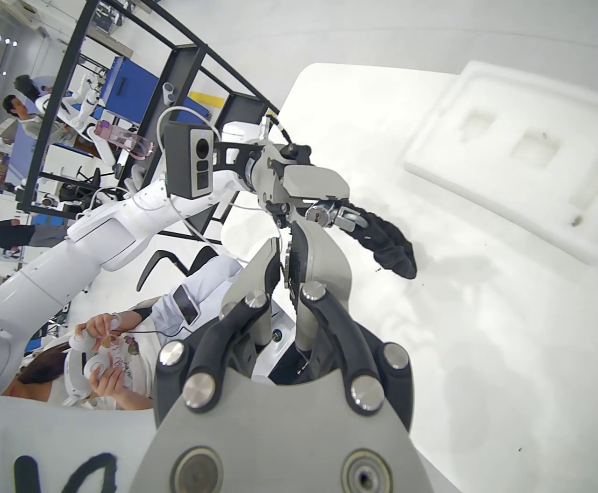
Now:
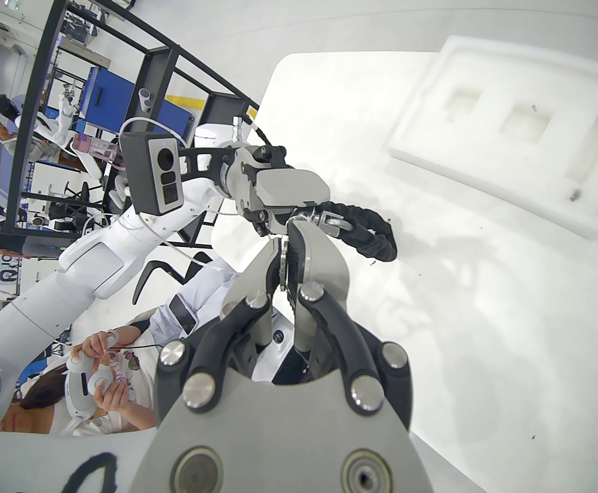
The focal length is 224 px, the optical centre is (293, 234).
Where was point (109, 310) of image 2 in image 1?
[109, 296]
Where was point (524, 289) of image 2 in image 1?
[522, 306]
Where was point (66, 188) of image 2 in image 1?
[78, 172]
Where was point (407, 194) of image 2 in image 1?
[417, 206]
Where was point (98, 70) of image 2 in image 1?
[122, 60]
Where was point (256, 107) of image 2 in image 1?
[275, 110]
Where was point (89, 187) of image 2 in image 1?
[101, 173]
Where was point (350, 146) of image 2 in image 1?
[365, 156]
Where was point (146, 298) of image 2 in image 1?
[150, 286]
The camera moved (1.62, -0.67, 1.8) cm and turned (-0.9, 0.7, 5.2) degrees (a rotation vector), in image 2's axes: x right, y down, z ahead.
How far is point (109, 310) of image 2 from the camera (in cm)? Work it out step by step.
Match in image 1: (109, 296)
Lens distortion: too large to triangulate
Depth by eye ≈ 289.8 cm
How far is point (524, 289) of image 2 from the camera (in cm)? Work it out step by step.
Match in image 1: (522, 306)
Lens distortion: too large to triangulate
Depth by eye ≈ 28.7 cm
